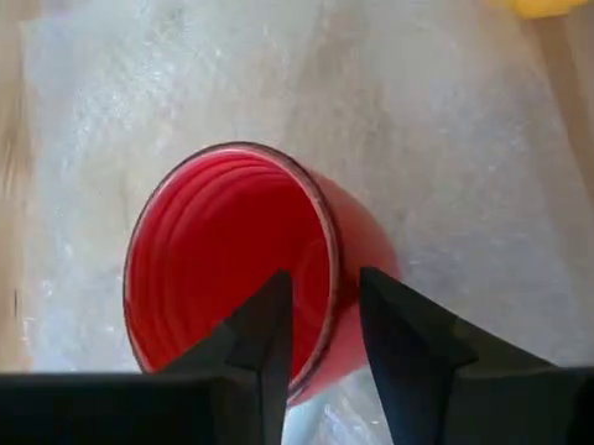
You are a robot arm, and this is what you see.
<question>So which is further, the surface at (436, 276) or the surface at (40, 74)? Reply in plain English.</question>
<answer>Farther: the surface at (40, 74)</answer>
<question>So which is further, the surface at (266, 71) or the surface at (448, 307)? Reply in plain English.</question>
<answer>Farther: the surface at (266, 71)</answer>
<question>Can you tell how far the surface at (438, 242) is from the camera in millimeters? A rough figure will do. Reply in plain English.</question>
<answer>Looks like 221 millimetres.</answer>
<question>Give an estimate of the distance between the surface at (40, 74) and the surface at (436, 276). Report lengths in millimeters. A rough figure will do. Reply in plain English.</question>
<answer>It comes to 313 millimetres.</answer>
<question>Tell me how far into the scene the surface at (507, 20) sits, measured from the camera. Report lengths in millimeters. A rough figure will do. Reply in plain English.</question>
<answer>I'd estimate 239 millimetres.</answer>
